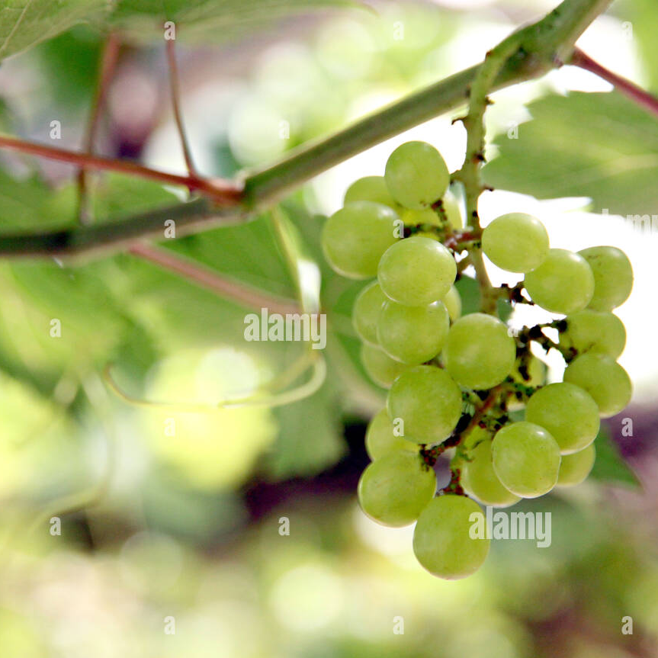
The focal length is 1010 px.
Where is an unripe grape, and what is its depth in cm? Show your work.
Position in the image: (450, 537)
Endpoints: (450, 578), (452, 494)
Size in pixels = sqrt((452 - 450)^2 + (578 - 494)^2) = 84 px
Real size ≈ 1.9 cm
Depth = focal length * real size / size in pixels = 1010 * 1.9 / 84 = 22.8 cm
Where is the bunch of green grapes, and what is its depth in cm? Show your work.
Position in the image: (470, 359)
Endpoints: (429, 145), (483, 561)
Size in pixels = sqrt((483 - 429)^2 + (561 - 145)^2) = 419 px
Real size ≈ 9.7 cm
Depth = focal length * real size / size in pixels = 1010 * 9.7 / 419 = 23.4 cm
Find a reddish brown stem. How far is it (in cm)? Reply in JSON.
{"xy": [72, 158], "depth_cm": 28.9}
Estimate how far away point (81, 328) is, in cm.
40.9
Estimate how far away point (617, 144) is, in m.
0.313
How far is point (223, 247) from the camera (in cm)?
38.5
